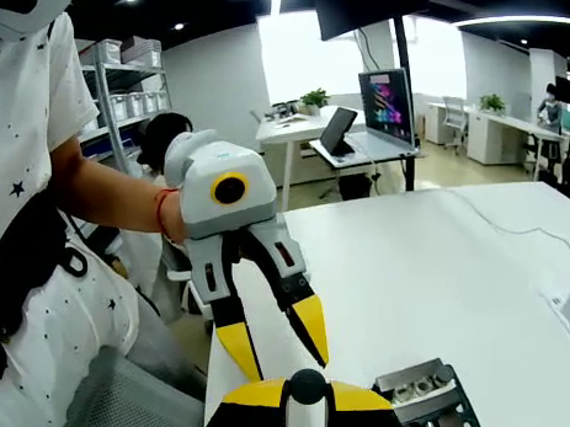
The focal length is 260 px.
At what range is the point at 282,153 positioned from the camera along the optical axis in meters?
2.674

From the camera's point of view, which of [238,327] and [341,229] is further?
[341,229]

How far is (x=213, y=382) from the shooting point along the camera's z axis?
28.5 centimetres

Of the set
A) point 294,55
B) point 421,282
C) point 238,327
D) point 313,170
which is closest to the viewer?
point 238,327

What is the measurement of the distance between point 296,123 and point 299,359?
7.197 feet

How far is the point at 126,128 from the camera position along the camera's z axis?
1.850 metres

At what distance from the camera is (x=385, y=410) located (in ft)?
0.210

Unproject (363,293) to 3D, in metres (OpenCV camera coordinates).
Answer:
(0.124, 0.124, 0.384)

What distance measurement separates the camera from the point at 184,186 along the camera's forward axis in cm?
18.4

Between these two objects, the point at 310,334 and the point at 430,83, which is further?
the point at 430,83

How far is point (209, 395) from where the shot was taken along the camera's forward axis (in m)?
0.266

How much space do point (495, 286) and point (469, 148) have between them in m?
3.414

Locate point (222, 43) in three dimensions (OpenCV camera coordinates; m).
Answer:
(-1.006, -2.728, 3.429)

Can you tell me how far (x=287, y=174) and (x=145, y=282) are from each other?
4.569 ft

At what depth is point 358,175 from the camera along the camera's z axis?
2103 millimetres

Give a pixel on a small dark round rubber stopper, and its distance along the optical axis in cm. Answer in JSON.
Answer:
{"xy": [307, 387], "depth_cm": 10.4}

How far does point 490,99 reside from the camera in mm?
2448

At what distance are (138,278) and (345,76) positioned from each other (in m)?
4.075
